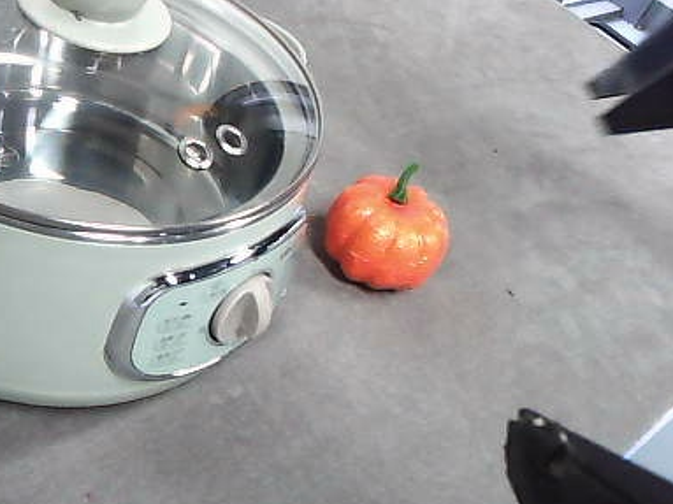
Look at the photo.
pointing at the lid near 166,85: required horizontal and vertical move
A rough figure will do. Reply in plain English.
Just 46 millimetres left and 13 millimetres up.

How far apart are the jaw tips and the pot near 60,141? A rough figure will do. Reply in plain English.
Approximately 394 millimetres.

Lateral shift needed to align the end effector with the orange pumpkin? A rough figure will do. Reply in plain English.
94 millimetres right to line up with the orange pumpkin.

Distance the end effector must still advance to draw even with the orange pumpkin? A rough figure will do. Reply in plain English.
Roughly 377 millimetres.

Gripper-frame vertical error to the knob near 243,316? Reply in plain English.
The gripper's vertical error to the knob near 243,316, expressed in its own frame, is 76 millimetres down.

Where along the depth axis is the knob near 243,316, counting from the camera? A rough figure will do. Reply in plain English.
That's 373 millimetres.

